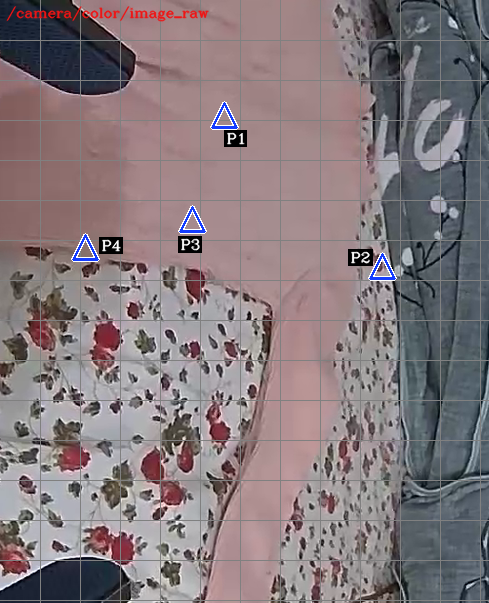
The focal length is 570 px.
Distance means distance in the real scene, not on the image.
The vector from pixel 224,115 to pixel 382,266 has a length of 325 mm.
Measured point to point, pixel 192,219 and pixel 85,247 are 95 mm apart.
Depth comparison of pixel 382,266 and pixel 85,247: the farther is pixel 382,266.
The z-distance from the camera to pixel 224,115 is 461 mm.
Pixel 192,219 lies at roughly 415 mm from the camera.
